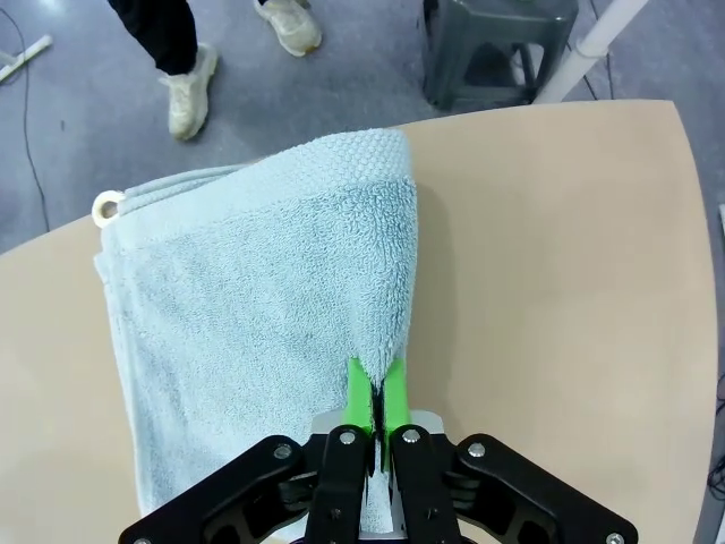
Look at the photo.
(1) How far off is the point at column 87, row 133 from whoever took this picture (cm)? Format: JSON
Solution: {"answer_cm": 117.6}
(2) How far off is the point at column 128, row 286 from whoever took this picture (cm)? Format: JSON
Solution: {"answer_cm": 17.6}
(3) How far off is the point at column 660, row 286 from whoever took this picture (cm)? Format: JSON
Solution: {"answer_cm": 17.7}
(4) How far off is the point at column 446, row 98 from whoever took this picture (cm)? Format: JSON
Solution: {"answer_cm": 96.7}
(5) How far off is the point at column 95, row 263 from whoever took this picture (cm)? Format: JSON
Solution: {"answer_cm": 18.0}
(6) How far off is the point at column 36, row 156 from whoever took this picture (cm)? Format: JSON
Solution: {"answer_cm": 121.6}
